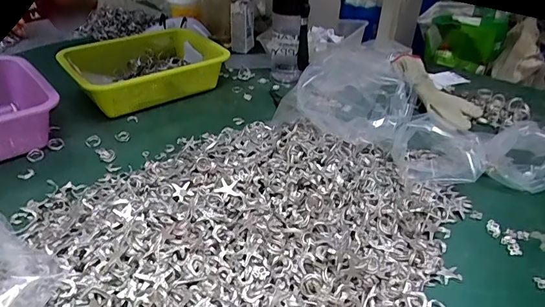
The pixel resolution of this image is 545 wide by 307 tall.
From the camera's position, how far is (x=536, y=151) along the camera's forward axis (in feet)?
1.96

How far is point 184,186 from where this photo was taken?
485 mm

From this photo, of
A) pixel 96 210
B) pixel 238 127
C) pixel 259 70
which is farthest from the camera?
pixel 259 70

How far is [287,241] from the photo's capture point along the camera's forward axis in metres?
0.42

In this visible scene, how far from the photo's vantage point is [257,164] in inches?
20.04

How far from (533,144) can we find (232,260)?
18.42 inches

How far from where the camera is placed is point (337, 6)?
2577 mm

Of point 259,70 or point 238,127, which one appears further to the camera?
point 259,70

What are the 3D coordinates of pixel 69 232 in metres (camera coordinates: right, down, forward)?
(-0.213, 0.083, 0.430)

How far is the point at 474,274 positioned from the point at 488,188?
0.17 m

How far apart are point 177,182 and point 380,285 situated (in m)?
0.26

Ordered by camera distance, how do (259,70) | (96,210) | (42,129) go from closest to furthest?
(96,210), (42,129), (259,70)

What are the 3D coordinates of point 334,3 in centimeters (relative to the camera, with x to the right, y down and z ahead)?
(38.0, -92.1, 252.1)

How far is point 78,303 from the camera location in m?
0.38

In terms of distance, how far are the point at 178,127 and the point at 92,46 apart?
0.786 ft

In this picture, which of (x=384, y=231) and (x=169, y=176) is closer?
(x=384, y=231)

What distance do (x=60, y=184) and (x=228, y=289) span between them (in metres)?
0.29

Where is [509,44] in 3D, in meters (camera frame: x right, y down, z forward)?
(0.925, -0.425, 1.599)

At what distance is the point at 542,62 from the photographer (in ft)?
4.80

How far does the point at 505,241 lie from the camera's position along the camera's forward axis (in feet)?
1.58

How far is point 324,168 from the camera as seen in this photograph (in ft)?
1.65

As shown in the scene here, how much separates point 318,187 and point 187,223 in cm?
15.4

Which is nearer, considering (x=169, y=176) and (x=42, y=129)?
(x=169, y=176)
